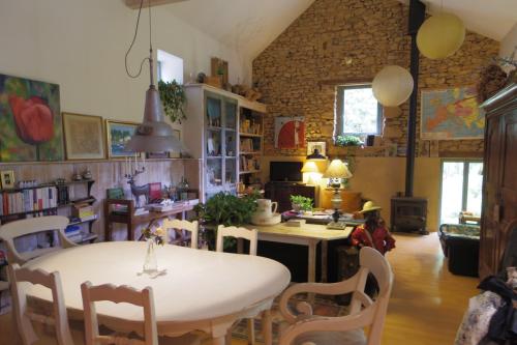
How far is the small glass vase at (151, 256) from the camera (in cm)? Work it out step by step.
Edges: (148, 238), (151, 273)
Real size ≈ 20.9 cm
Apparent size = √((151 - 148)² + (273 - 238)²) = 35 px
Focal length ≈ 340 px
Depth = focal length × real size / apparent size = 340 × 20.9 / 35 = 203.0 cm
